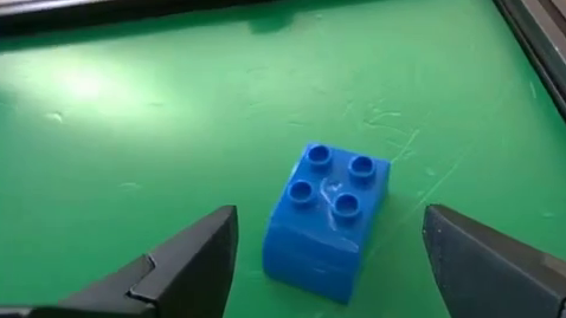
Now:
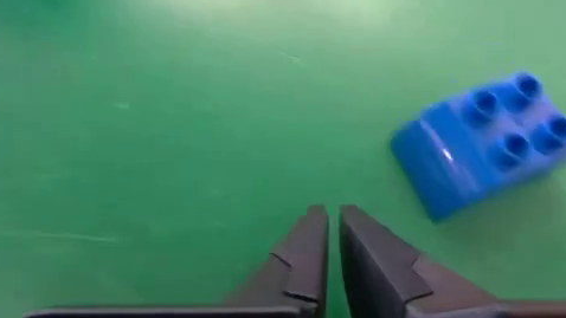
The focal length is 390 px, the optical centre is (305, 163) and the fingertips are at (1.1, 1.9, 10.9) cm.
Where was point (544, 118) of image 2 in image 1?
[348, 164]
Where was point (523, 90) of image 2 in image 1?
[316, 159]
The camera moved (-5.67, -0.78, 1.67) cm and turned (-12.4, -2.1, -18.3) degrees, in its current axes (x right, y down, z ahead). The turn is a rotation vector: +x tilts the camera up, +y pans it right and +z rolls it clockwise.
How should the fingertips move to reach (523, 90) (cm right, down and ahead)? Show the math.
Same point in image 1: (316, 159)
Lens distortion: small
With the camera's turn undone = (316, 159) rotated by (12.4, 2.1, 18.3) degrees = (345, 81)
Disparity in x = 345 - 523 = -178 px
Pixels from centre = 345 - 305 = 40 px
Depth = (focal length * move right - pixels from centre * move ahead) / disparity = (390 * (-5.67) - 40 * 1.67) / (-178) = (-2211.3 - 66.8) / (-178) = -2278.1 / (-178) = 12.8 cm
Right of the camera = (x - centre x) * depth / focal length = (523 - 305) * 12.8 / 390 = 7.2 cm
Down from the camera = (y - centre y) * depth / focal length = (90 - 163) * 12.8 / 390 = -2.4 cm
From the fingertips = (right, down, depth) - fingertips = (7.2, -2.4, 12.8) - (1.1, 1.9, 10.9) = (6.1, -4.3, 1.9) cm
Is that point where the fingertips would close? no
